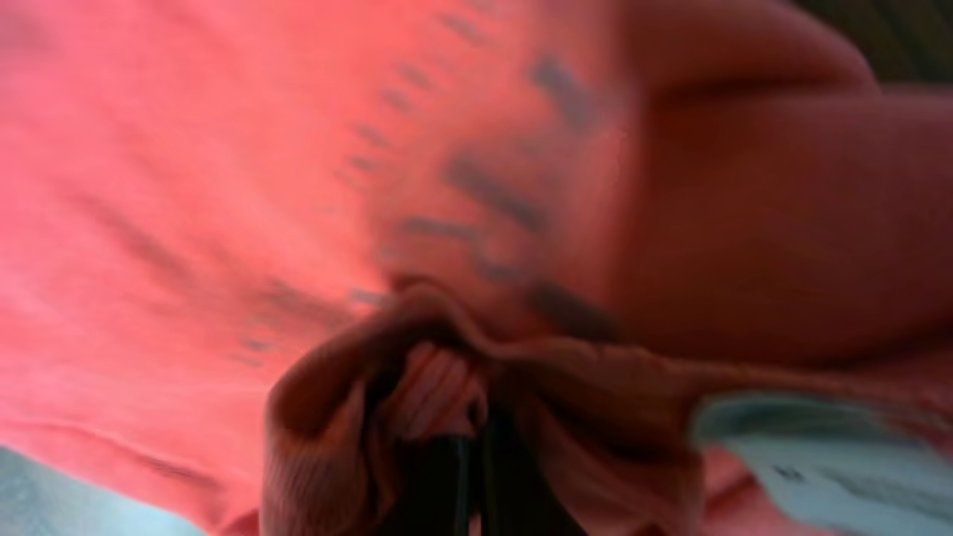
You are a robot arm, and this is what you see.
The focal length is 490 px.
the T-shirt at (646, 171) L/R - Right.
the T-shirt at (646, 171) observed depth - 3.5 inches.
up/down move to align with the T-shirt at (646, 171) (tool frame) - Up: 2.0 inches.
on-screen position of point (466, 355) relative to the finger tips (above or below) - Above.
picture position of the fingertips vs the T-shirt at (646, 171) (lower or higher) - Lower.
